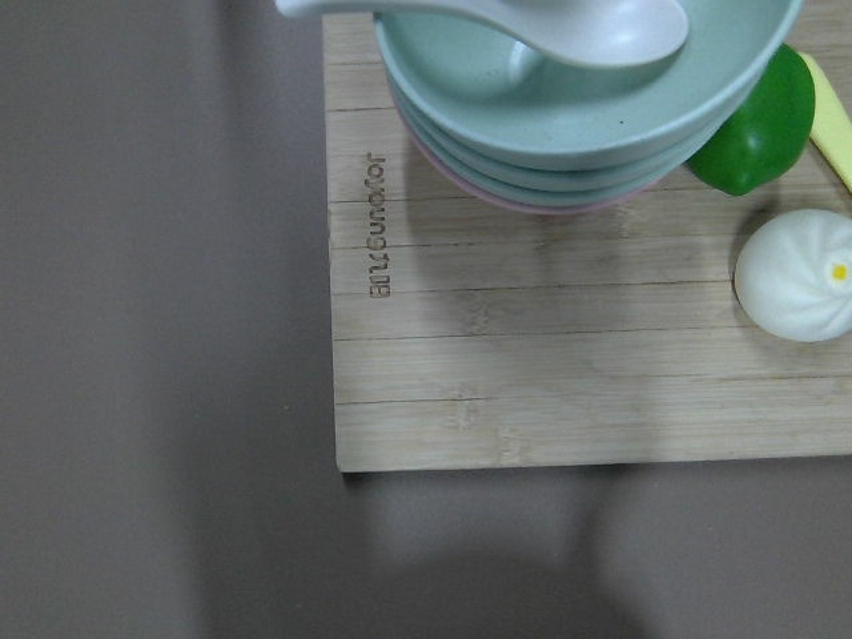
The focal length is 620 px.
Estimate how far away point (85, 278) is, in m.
0.32
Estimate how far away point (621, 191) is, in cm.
22.3
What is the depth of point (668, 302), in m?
0.30
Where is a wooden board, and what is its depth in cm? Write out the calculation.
Location: (530, 340)
Edges: (331, 243), (751, 232)
Apparent span = sqrt((751 - 331)**2 + (243 - 232)**2) = 420 px
Physical span ~ 20.4 cm
Distance = focal length * physical span / apparent span = 620 * 20.4 / 420 = 30.1 cm
